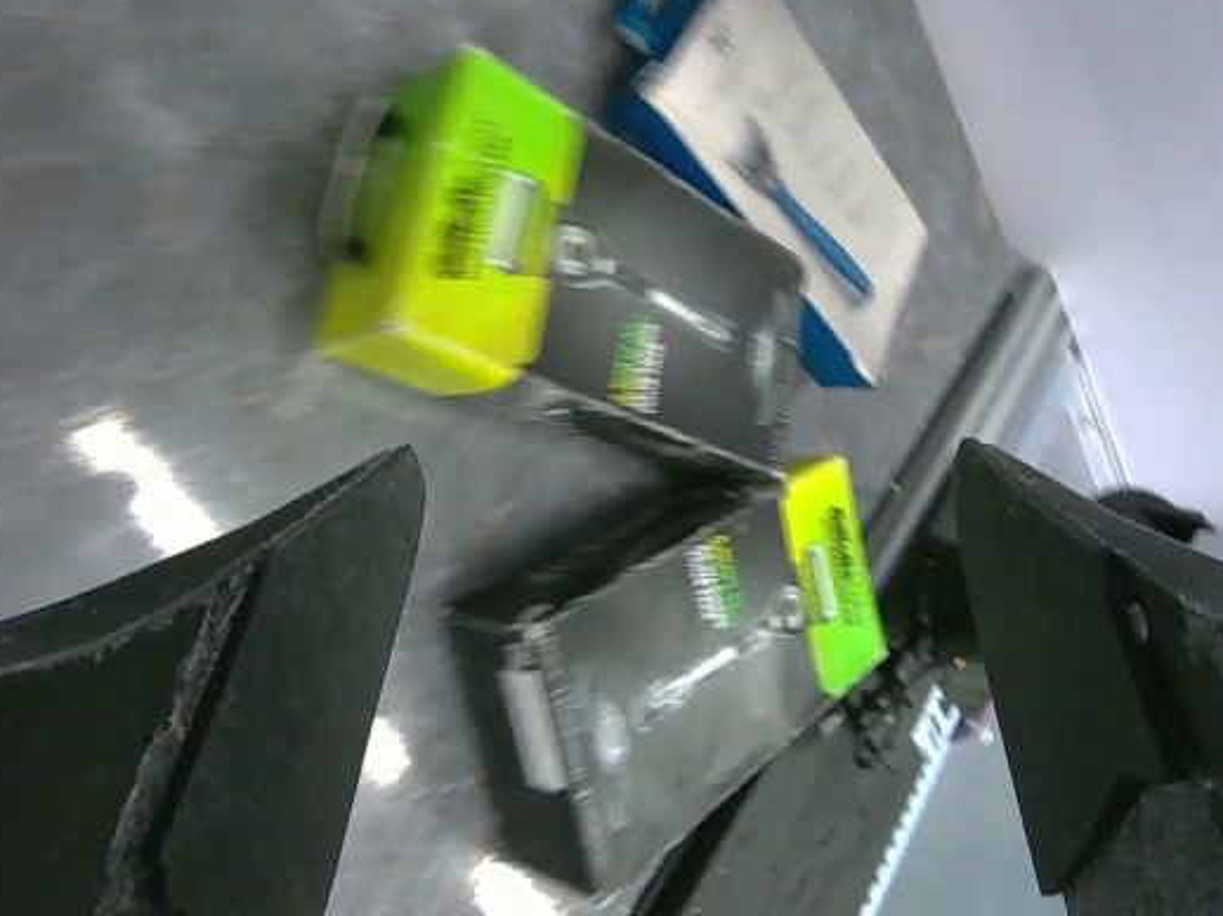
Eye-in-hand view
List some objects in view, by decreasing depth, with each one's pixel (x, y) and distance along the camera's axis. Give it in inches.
blue fork: [759, 166], 16.6 in
black box: [622, 688], 12.2 in
black box: [487, 237], 11.3 in

